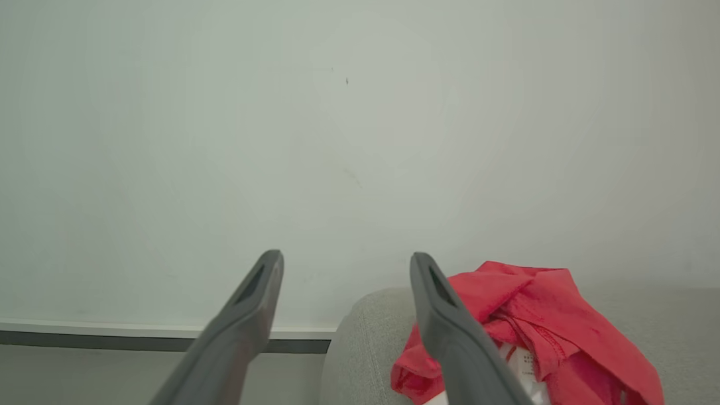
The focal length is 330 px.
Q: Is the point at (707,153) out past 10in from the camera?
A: yes
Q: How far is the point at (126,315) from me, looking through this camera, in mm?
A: Roughly 635mm from the viewpoint.
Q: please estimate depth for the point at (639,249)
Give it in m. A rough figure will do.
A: Depth: 0.73m.
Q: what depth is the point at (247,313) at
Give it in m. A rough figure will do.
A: About 0.08m.
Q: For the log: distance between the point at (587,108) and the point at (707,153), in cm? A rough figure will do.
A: Around 32cm, point to point.
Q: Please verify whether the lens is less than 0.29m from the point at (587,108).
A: no
